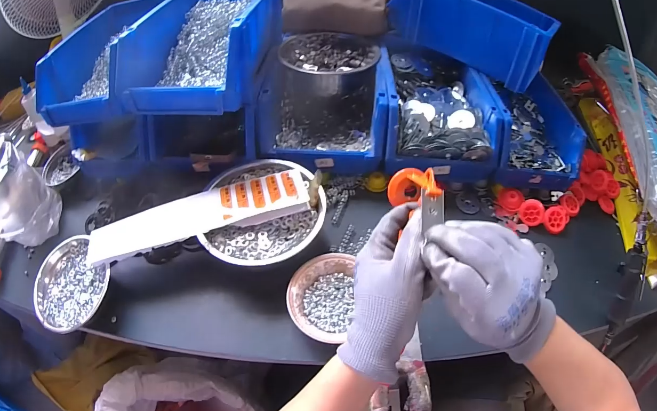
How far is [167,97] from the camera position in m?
0.403

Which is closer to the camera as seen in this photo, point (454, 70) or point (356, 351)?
point (356, 351)

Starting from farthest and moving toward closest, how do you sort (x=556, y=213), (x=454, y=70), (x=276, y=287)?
(x=454, y=70)
(x=556, y=213)
(x=276, y=287)

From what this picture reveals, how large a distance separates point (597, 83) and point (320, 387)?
3.192 ft

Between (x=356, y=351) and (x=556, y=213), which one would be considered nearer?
(x=356, y=351)

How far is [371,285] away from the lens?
0.831ft

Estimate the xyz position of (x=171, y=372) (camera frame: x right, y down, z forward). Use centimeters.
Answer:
(-28.7, 30.3, 49.1)

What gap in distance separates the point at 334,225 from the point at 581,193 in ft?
1.725

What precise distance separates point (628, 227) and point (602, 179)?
0.410 ft

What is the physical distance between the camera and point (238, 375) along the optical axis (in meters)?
0.651

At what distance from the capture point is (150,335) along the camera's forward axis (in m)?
0.397

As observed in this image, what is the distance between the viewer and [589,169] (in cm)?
57.7

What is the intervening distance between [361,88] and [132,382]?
2.489 ft

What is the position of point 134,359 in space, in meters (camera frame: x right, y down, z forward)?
(-0.562, 0.443, 0.746)

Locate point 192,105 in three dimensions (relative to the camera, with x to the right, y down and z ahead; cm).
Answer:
(-18.8, -14.0, 41.3)

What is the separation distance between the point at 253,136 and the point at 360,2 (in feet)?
1.190

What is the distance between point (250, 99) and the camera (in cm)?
47.4

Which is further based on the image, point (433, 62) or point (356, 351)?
point (433, 62)

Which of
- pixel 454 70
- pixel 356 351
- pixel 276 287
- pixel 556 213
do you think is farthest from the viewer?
pixel 454 70

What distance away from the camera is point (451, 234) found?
0.740ft

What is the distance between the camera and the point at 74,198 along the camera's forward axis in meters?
0.533

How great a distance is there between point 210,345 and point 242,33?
1.380ft

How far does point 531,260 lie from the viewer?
8.16 inches
